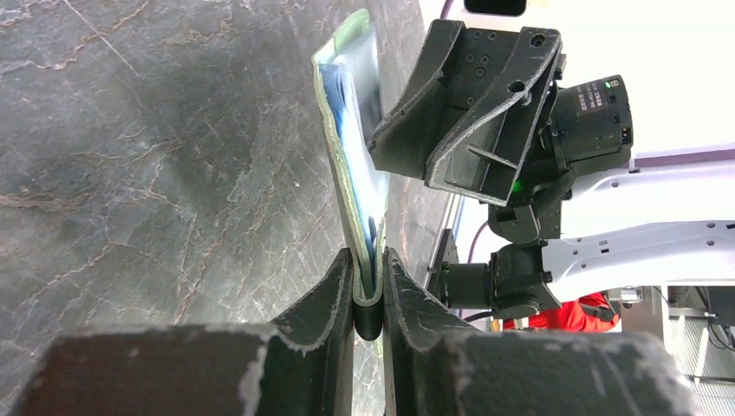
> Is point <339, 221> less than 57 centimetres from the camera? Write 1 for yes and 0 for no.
1
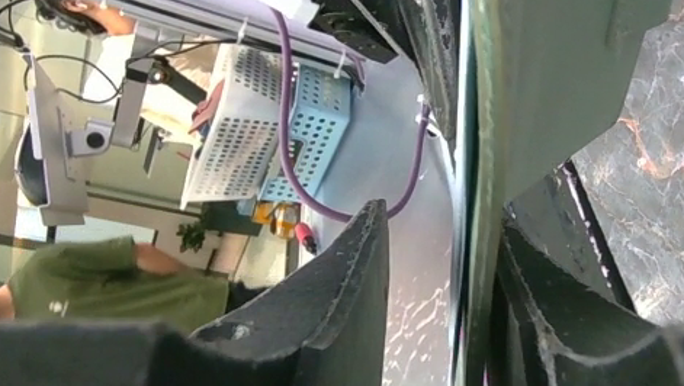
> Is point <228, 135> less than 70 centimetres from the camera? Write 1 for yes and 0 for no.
0
